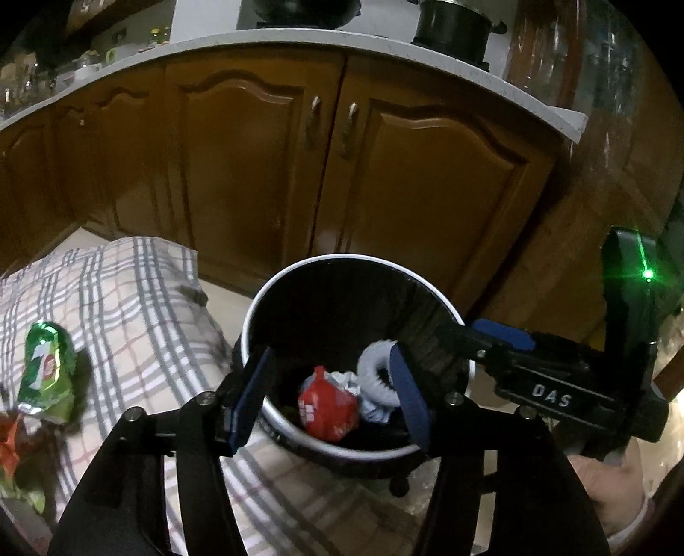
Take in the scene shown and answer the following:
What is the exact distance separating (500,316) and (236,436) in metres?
0.73

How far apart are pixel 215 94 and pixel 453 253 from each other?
652 mm

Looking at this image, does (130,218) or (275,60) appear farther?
(130,218)

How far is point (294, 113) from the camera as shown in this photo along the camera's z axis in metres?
0.44

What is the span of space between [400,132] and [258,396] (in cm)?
48.9

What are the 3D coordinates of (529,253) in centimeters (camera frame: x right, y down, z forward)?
(50.8, -7.1, 52.6)

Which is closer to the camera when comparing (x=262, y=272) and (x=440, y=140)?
(x=440, y=140)

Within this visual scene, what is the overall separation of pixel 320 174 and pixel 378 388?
0.43 meters

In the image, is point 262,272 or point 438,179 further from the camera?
point 262,272

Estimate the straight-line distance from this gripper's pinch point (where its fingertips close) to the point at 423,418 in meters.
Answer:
0.07

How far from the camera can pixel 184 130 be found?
1.663 ft

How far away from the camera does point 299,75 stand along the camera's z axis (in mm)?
386

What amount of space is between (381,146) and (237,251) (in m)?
0.49

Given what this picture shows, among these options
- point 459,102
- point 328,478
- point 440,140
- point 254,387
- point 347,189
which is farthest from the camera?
point 347,189

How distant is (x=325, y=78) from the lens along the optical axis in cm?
38.2

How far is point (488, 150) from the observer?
0.39m

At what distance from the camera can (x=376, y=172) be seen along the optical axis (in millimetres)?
489

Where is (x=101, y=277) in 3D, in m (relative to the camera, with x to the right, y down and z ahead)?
(-0.258, -0.005, 0.217)

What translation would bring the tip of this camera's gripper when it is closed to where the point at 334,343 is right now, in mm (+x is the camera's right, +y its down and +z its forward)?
(7, 42, 193)

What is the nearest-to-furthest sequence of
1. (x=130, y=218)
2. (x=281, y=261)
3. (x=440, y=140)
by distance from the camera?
1. (x=440, y=140)
2. (x=281, y=261)
3. (x=130, y=218)

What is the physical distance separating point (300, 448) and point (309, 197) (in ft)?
1.67

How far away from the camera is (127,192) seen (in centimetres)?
68.9

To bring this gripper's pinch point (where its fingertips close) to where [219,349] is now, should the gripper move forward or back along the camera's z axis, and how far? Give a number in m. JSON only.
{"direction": "forward", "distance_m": 0.086}

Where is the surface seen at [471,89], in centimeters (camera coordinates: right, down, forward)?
(25.2, -34.2, 32.4)

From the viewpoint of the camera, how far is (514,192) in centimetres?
41.9

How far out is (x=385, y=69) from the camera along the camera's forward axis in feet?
1.14

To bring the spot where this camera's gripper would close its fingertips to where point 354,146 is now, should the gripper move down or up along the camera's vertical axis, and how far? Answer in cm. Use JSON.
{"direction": "up", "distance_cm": 29.8}
